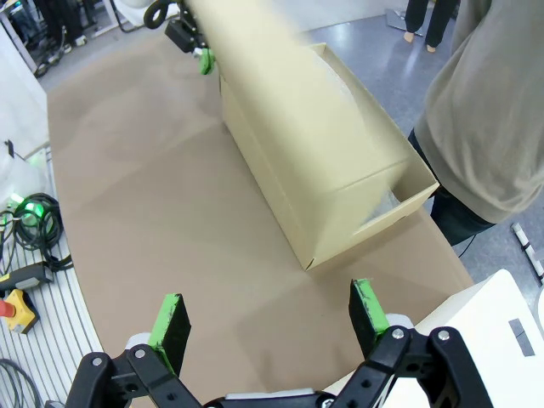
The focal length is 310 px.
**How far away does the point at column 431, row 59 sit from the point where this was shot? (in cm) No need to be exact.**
Estimated at 201 cm.

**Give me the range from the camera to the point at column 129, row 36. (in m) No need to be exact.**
About 2.11 m.

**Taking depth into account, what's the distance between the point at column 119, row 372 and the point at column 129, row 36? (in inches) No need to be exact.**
Straight line: 110 in.

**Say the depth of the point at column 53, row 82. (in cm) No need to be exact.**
Maybe 194 cm.

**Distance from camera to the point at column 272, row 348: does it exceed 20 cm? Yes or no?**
yes

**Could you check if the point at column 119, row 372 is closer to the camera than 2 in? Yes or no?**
no

